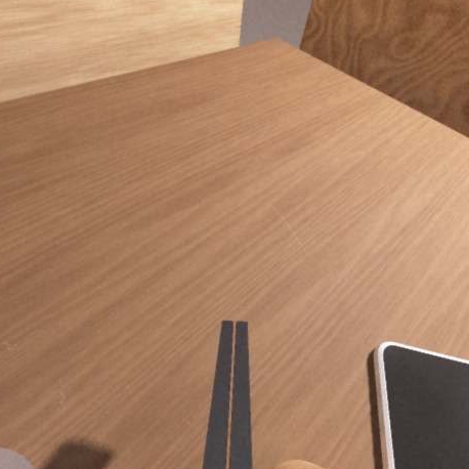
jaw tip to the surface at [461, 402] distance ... 144 mm
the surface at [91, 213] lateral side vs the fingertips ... Left
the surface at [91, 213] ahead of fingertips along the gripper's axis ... 111 mm
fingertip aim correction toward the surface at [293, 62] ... Right by 81 mm, up by 218 mm
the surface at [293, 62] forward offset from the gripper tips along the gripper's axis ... 369 mm
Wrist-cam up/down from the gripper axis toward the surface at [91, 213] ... Up
